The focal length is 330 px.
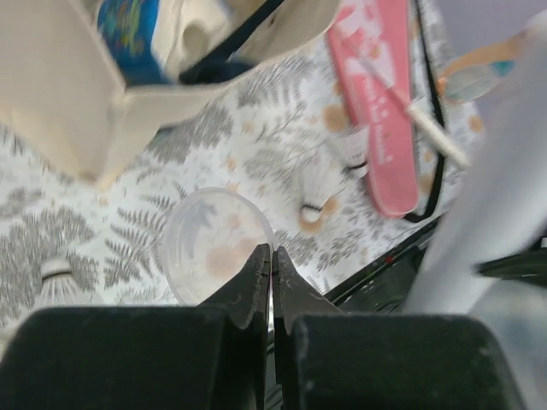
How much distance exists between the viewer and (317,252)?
1.627 ft

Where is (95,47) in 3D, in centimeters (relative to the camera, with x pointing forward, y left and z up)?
(16.4, 8.9, 8.0)

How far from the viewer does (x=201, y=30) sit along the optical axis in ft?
1.082

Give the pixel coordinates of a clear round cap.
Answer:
[209, 243]

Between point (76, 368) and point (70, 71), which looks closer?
point (76, 368)

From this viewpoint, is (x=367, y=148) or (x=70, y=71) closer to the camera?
(x=70, y=71)

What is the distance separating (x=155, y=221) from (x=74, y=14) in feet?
0.888

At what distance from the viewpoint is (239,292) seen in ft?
0.291

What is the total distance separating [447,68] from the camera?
63.7 centimetres

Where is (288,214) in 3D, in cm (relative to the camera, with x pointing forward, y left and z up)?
(48.2, -2.0, -1.0)

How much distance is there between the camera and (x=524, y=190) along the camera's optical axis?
22.5cm

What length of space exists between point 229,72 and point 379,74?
0.444 m

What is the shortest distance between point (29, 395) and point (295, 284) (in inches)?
2.86

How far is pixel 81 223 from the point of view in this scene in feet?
1.208

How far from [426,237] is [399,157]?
0.157 m

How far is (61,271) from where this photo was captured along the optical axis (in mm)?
336

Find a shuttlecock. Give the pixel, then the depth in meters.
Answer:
[318,183], 0.509 meters

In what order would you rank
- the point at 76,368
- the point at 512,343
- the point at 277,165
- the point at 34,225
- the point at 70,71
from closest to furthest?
the point at 76,368 < the point at 70,71 < the point at 34,225 < the point at 277,165 < the point at 512,343

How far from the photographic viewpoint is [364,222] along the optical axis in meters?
0.540
